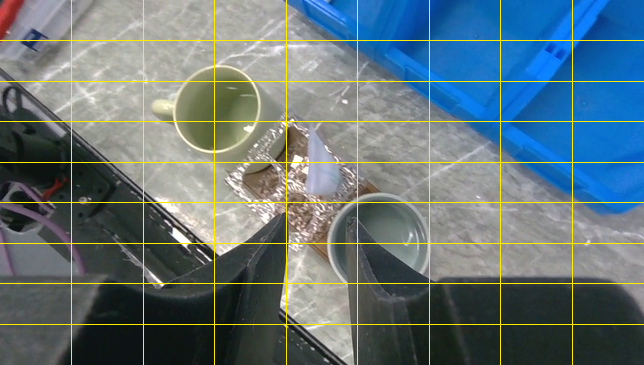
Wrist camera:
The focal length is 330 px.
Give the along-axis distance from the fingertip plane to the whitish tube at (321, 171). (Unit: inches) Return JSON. {"result_in": 3.5}
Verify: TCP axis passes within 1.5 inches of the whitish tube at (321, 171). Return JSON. {"result": false}
